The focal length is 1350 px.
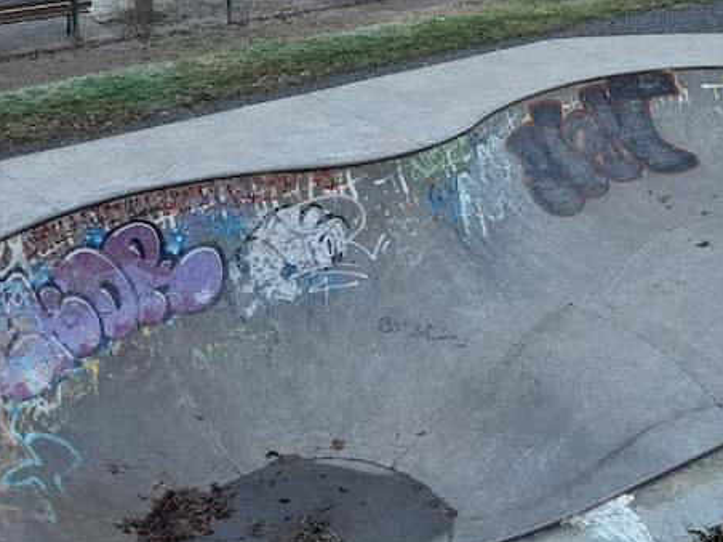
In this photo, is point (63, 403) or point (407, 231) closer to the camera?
point (63, 403)

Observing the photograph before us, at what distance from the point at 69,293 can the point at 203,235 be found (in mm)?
1466

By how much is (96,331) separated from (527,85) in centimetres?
665

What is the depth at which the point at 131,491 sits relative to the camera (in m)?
10.9

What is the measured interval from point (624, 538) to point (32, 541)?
165 inches

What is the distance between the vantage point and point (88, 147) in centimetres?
1499

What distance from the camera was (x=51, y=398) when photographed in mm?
11465

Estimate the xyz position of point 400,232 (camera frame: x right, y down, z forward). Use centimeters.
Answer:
(40, -39, 1371)

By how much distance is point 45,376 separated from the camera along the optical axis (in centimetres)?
1159

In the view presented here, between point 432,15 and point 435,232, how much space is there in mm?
8926

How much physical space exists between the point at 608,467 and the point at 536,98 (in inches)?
247

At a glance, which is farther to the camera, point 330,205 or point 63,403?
point 330,205

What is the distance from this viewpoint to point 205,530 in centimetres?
1037

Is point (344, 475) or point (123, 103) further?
point (123, 103)

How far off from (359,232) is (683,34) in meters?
7.46

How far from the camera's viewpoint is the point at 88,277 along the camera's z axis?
1252 centimetres

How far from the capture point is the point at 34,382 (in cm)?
1148

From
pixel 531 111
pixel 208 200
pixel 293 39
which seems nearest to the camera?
pixel 208 200

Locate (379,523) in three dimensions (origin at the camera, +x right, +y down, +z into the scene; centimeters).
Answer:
(15, 193, 1057)

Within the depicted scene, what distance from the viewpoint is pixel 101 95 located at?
17.1m

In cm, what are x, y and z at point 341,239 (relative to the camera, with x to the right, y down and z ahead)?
(-19, -32, 1351)

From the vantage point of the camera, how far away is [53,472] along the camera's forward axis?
35.5 ft

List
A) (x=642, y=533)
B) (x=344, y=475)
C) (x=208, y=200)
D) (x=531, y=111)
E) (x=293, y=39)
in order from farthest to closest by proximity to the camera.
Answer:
(x=293, y=39) → (x=531, y=111) → (x=208, y=200) → (x=344, y=475) → (x=642, y=533)
